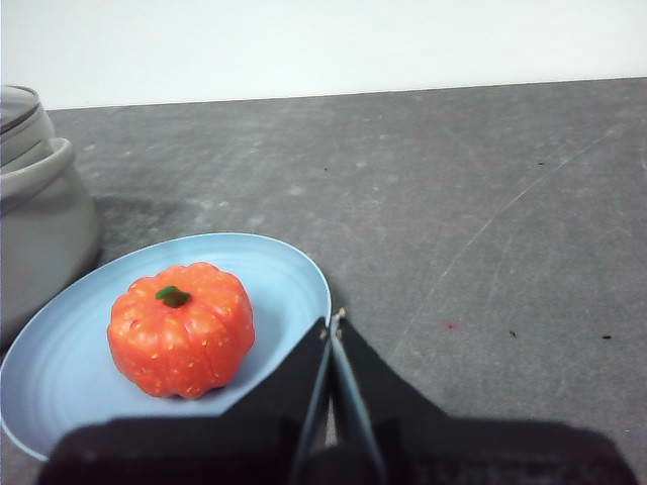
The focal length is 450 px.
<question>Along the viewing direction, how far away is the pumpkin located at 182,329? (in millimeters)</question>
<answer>Somewhere near 240 mm.</answer>
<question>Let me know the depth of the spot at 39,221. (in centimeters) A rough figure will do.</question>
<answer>About 30 cm from the camera.</answer>
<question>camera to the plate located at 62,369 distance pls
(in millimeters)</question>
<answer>That's 291 mm.</answer>
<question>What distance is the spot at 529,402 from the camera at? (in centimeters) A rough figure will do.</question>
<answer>24 cm from the camera.</answer>
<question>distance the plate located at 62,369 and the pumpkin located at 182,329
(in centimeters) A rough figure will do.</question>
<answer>About 11 cm, straight-line.</answer>
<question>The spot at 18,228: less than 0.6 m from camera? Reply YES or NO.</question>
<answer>YES</answer>
